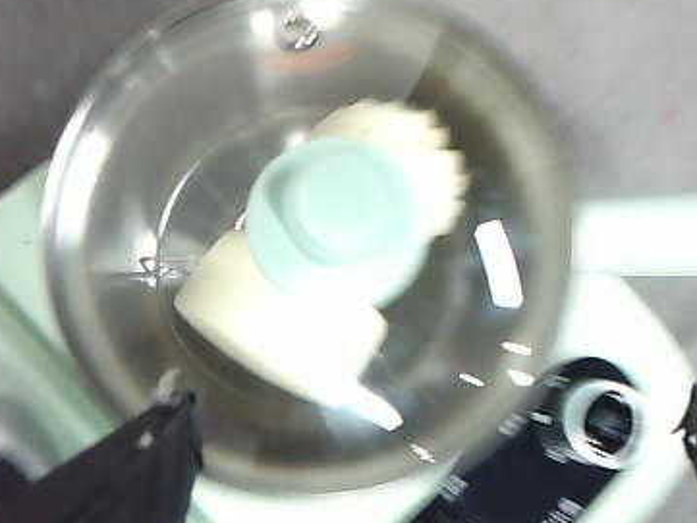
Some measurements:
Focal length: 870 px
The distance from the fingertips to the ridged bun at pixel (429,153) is 153 millimeters.
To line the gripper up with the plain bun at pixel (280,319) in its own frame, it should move 51 millimeters left and 53 millimeters down.
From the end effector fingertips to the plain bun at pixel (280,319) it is 148 millimeters.
